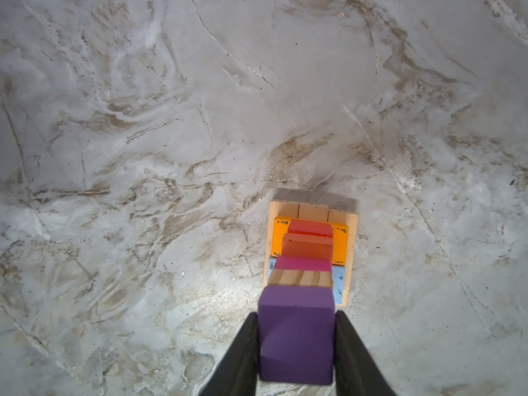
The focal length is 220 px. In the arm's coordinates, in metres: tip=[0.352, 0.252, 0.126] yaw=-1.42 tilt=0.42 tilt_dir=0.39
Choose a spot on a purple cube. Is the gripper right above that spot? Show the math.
Purple cube: at (296, 336)
Where the gripper would land: (294, 324)
Offset right in the image ≈ 0.002 m
Offset up in the image ≈ 0.002 m
Image right, in the arm's axes = (cos(yaw), sin(yaw)) = (cos(-1.42), sin(-1.42)) = (0.150, -0.989)
Image up, in the arm's axes = (-sin(yaw), cos(yaw)) = (0.989, 0.150)
Move = offset right × image right + offset up × image up = 0.002 × (0.150, -0.989) + 0.002 × (0.989, 0.150) = (0.002, -0.002) m
Target = tip + move = (0.352, 0.252) + (0.002, -0.002) = (0.354, 0.250) m
Length of the move = √(0.002² + (-0.002)²) = 0.003 m
Lined up (within 0.02 m)? 0.003 < 0.02, so yes
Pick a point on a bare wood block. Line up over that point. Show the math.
Bare wood block: at (299, 278)
Where the gripper would land: (294, 324)
Offset right in the image ≈ 0.001 m
Offset up in the image ≈ 0.013 m
Image right, in the arm's axes = (cos(yaw), sin(yaw)) = (cos(-1.42), sin(-1.42)) = (0.150, -0.989)
Image up, in the arm's axes = (-sin(yaw), cos(yaw)) = (0.989, 0.150)
Move = offset right × image right + offset up × image up = 0.001 × (0.150, -0.989) + 0.013 × (0.989, 0.150) = (0.013, 0.001) m
Target = tip + move = (0.352, 0.252) + (0.013, 0.001) = (0.365, 0.253) m
Length of the move = √(0.013² + 0.001²) = 0.013 m
Lined up to begin with (within 0.02 m)? 0.013 < 0.02, so yes
